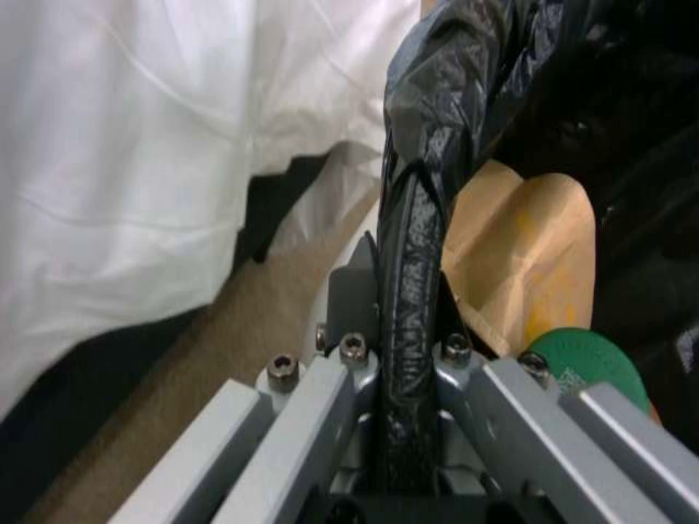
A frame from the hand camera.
**How far away does the spot at (140, 68) sit from the point where this was shot? A rough figure will do. Spell it out.**
one hundred twenty-eight millimetres

**Quick one: depth of the spot at (44, 63)? A rough figure will do. Spell it out.**
one hundred two millimetres

**camera to the spot at (111, 226) distance pls
A rough figure will do. Spell it out.**
one hundred fifty-one millimetres

**Work out how far the spot at (73, 159) is from the camera's viewpoint. A rough figure will do. Spell it out.**
one hundred twenty-four millimetres

**What is the Euclidean distance between the spot at (73, 159) and the spot at (44, 63)? A rough figure will do. Spell it out.**
twenty-eight millimetres

**So how far away from us is the spot at (545, 282) in this picture? A rough figure will do. Spell it out.**
one hundred fifty-six millimetres

**How far away from the viewer does the spot at (198, 271) sit? A rough figure will do. Spell it out.**
one hundred ninety-eight millimetres

